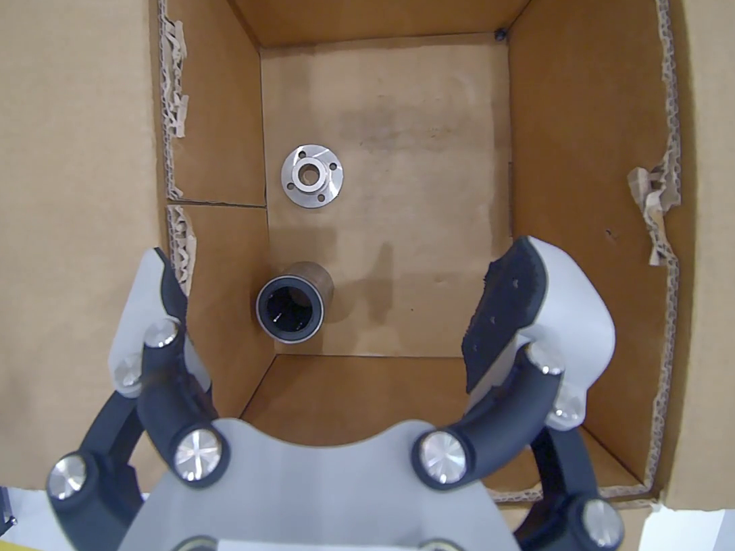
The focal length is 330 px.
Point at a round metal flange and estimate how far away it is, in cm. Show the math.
Location: (310, 170)
Edge pixels: (311, 144), (311, 208)
Apparent size = 208 - 144 = 64 px
Actual size ≈ 5.6 cm
Depth = focal length * actual size / apparent size = 330 * 5.6 / 64 = 28.9 cm
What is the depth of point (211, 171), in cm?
19.3
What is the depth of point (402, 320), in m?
0.295
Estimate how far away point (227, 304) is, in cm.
21.0
